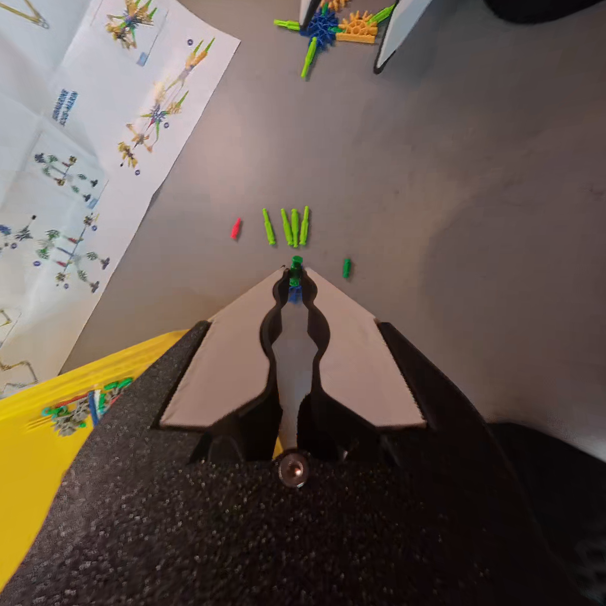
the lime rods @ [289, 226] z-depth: 266 millimetres.
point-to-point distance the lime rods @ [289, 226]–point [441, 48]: 208 millimetres.
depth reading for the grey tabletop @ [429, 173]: 244 millimetres.
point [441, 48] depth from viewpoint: 241 millimetres.
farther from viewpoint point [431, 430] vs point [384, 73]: Point [384, 73].
